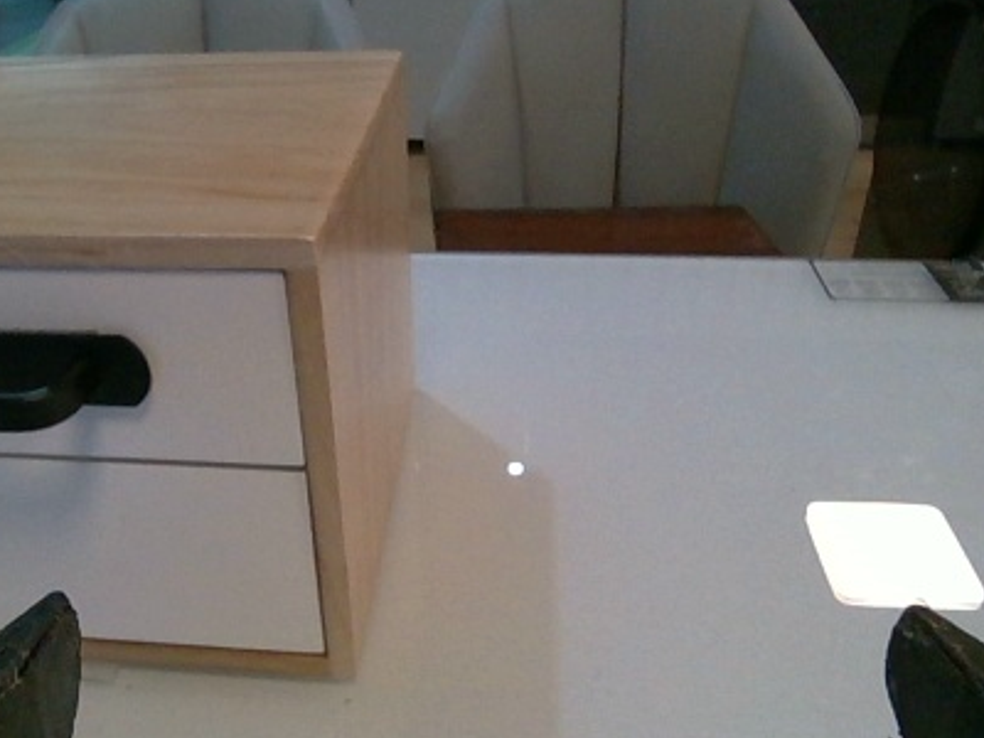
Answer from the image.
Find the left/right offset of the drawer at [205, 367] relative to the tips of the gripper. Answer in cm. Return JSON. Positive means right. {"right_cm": -7.9}
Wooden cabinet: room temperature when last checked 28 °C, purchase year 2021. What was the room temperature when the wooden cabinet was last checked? It was 28 °C.
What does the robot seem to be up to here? It may be about to open or close a drawer, though it isn't touching anything yet.
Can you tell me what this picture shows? A small light-wood cabinet with white fronts and a black handle sits on a glossy white table, with a flat white rounded square to its right, pale upholstered seating behind, and dark gripper tips at the lower corners.
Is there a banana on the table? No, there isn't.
